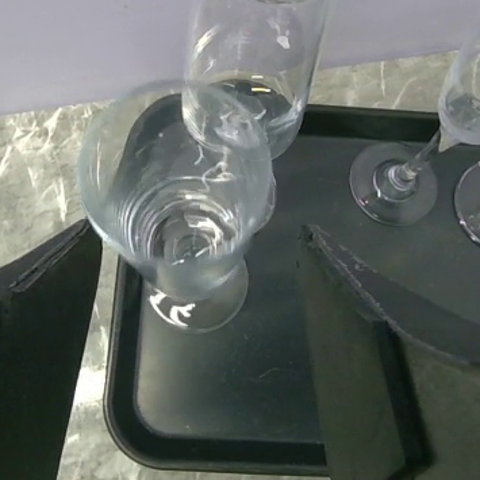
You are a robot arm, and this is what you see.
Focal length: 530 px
> Depth of the tray at pixel (219, 400) from the viewer? Tell me briefly.
Its depth is about 0.337 m.
